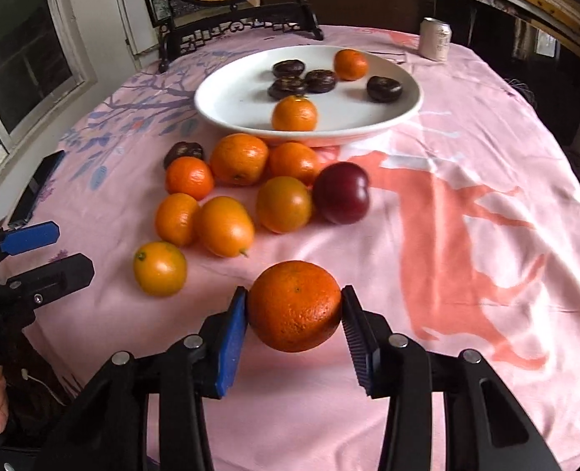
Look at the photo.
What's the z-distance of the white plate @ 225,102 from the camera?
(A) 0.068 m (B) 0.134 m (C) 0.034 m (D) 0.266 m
(D) 0.266 m
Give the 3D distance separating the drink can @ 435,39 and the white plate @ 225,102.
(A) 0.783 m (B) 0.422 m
(B) 0.422 m
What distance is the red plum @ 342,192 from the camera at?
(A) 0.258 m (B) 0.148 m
(B) 0.148 m
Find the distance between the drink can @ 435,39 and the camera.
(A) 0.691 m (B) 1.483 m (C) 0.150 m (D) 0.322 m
(D) 0.322 m
